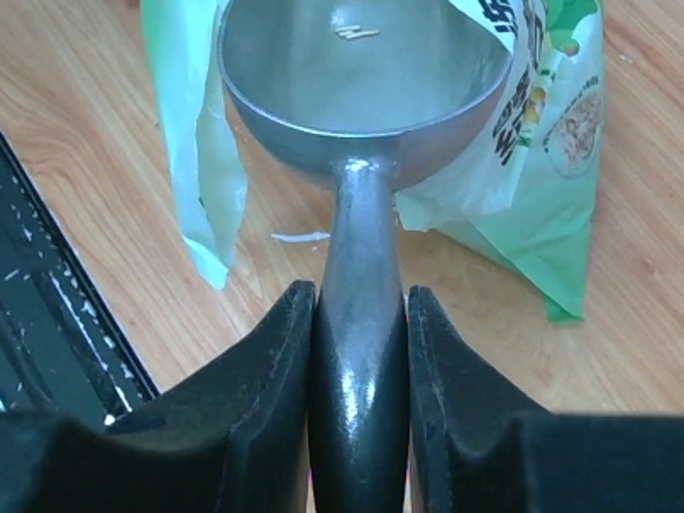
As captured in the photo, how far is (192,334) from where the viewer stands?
1.224 feet

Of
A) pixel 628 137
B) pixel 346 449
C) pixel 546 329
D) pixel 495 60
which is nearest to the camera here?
pixel 346 449

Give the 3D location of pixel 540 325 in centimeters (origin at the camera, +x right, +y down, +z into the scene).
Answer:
(11.2, 3.9, 36.4)

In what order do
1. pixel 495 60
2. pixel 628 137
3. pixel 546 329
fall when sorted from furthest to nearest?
pixel 628 137
pixel 546 329
pixel 495 60

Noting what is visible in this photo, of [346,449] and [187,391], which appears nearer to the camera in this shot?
[187,391]

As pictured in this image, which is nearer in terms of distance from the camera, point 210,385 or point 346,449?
point 210,385

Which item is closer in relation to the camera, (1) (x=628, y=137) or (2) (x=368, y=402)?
(2) (x=368, y=402)

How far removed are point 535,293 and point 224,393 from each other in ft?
1.013

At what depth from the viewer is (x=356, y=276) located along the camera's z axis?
0.444 feet

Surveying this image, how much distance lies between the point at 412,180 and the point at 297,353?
85 millimetres

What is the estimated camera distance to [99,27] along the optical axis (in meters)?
0.440

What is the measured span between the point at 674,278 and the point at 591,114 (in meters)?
0.116

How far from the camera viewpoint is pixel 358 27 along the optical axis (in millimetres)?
214

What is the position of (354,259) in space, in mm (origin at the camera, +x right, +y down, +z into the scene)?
(3, 1, 139)

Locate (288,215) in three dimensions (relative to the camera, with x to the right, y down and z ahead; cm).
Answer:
(-3.1, -2.4, 39.2)

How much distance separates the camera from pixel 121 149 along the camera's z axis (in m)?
0.411

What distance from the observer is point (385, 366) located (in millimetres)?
121

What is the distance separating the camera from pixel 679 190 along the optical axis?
0.384 m

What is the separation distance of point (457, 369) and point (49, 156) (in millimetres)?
380

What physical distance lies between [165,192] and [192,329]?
0.283ft

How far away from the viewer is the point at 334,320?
0.127 meters

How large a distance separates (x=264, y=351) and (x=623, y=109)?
371 millimetres

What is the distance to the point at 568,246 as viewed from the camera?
1.148 feet
